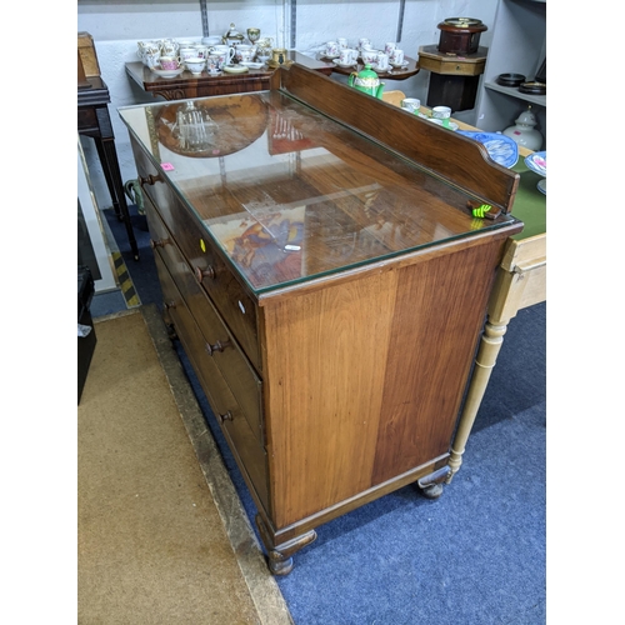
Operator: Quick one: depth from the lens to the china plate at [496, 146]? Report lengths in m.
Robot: Approx. 2.288 metres
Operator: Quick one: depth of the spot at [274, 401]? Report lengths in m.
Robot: Approx. 1.825 metres
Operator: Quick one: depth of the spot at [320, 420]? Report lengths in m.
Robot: Approx. 1.921 metres
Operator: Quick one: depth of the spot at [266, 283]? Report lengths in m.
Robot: Approx. 1.654 metres
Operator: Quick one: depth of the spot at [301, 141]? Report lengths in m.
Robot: Approx. 2.168 metres
